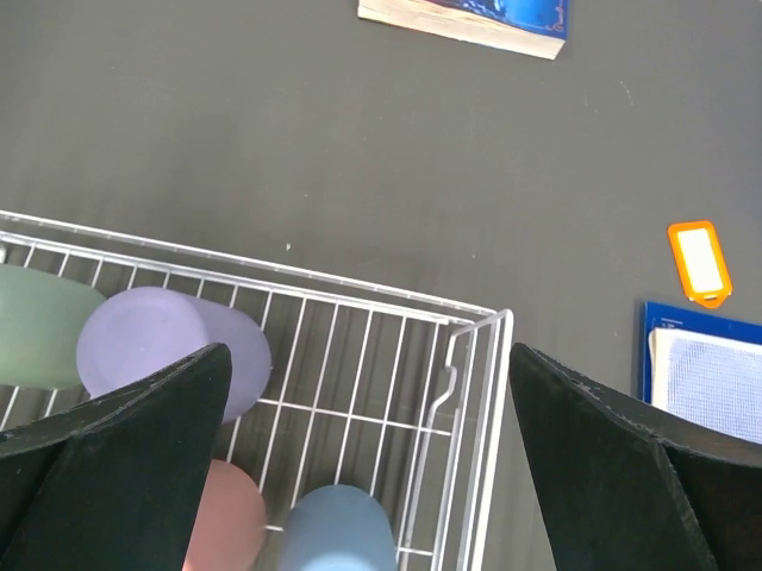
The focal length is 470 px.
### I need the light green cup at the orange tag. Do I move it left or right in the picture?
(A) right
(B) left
(A)

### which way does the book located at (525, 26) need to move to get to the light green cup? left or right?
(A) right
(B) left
(B)

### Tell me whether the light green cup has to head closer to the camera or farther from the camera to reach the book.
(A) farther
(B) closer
(A)

